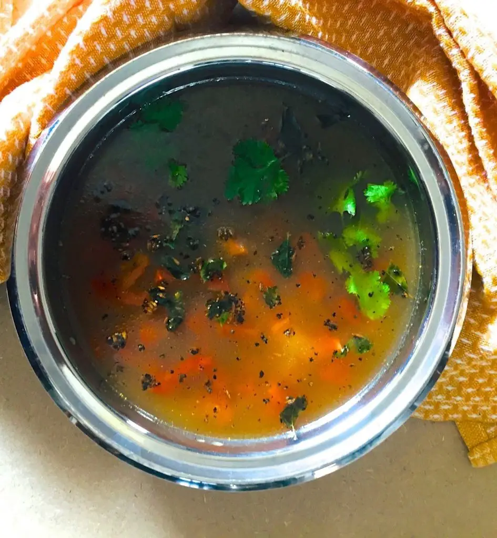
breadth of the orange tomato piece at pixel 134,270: 0.3 in
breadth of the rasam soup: 5.5 in
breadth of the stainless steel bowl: 6.7 in
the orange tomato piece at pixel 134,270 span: 0.6 in
